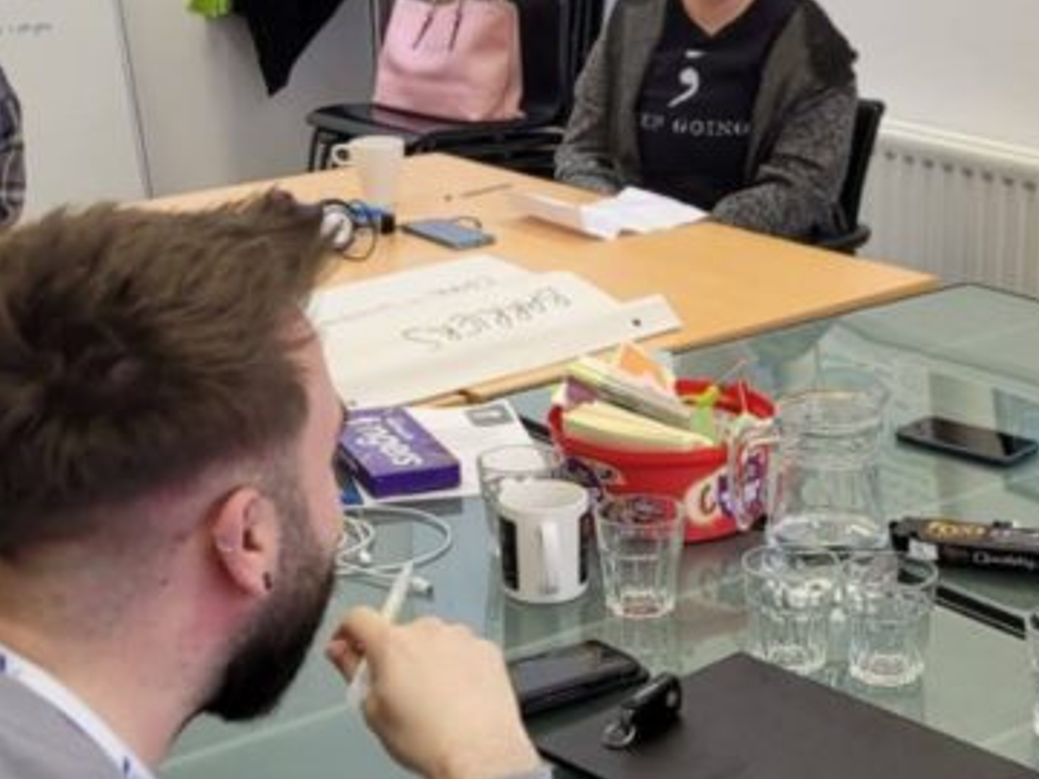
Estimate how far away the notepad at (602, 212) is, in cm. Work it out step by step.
Edge pixels: (527, 216), (706, 213)
Physical size ≈ 26.8 cm
Size in pixels = √((706 − 527)² + (216 − 213)²) = 179 px
Focal length ≈ 1940 px
Depth = focal length × physical size ÷ size in pixels = 1940 × 26.8 ÷ 179 = 290.5 cm
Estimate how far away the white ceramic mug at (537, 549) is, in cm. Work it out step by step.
Edge pixels: (543, 478), (543, 605)
Physical size ≈ 10.9 cm
Size in pixels = 605 − 478 = 127 px
Depth = focal length × physical size ÷ size in pixels = 1940 × 10.9 ÷ 127 = 166.5 cm
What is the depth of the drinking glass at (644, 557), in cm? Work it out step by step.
Edge pixels: (638, 494), (638, 621)
Physical size ≈ 10.7 cm
Size in pixels = 621 − 494 = 127 px
Depth = focal length × physical size ÷ size in pixels = 1940 × 10.7 ÷ 127 = 163.4 cm
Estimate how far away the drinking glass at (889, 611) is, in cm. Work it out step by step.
Edge pixels: (891, 549), (890, 691)
Physical size ≈ 11.2 cm
Size in pixels = √((891 − 890)² + (691 − 549)²) = 142 px
Depth = focal length × physical size ÷ size in pixels = 1940 × 11.2 ÷ 142 = 153.0 cm
